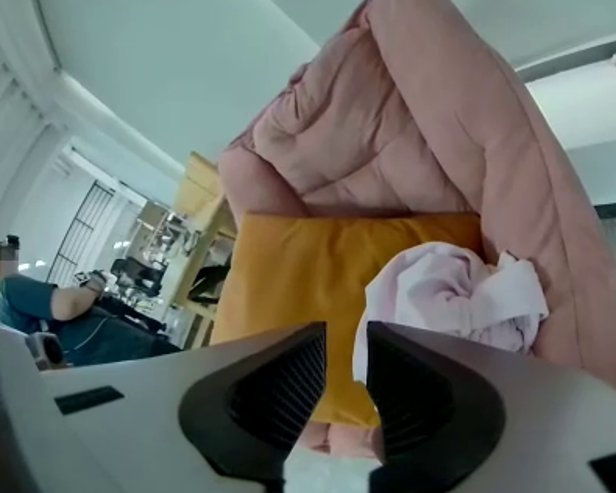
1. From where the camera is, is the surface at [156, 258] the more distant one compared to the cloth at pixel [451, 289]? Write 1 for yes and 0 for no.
1
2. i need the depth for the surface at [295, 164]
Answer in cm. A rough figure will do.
52 cm
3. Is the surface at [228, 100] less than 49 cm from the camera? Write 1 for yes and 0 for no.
0
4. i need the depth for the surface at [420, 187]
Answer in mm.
393 mm
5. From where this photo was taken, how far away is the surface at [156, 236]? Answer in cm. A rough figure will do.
357 cm
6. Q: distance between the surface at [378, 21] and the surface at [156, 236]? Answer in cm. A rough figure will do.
416 cm
